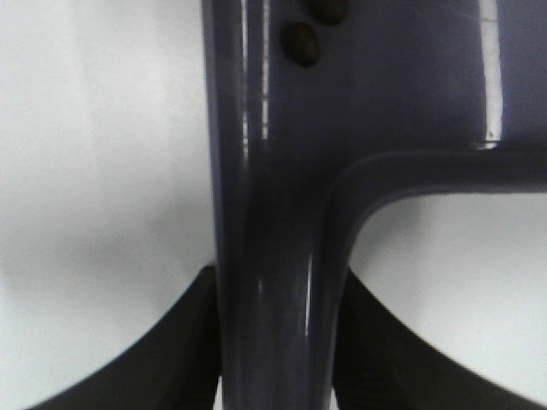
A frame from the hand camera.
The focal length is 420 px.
Prompt: distance from camera to the dustpan handle at pixel column 273, row 257 in m?
Response: about 0.118 metres

Prompt: how far away is the spot at pixel column 424, row 358 from the camera in this shot
(in m)
Response: about 0.074 metres

Prompt: Tell me the distance from the viewpoint to the spot at pixel column 35, row 65. (in m)
Response: about 0.100 metres

Prompt: What's the 3D distance the spot at pixel column 347, row 26 to the spot at pixel column 418, row 24 in m?
Response: about 0.017 metres

Prompt: From the camera, how far is the spot at pixel column 49, row 341 in m?
Response: about 0.129 metres

Prompt: I'm trying to tell which is farther from the camera, the spot at pixel column 244, row 215 or the spot at pixel column 421, row 366.
Response: the spot at pixel column 244, row 215

Prompt: Give me the depth of the spot at pixel column 347, row 26. (in m)
Response: about 0.097 metres

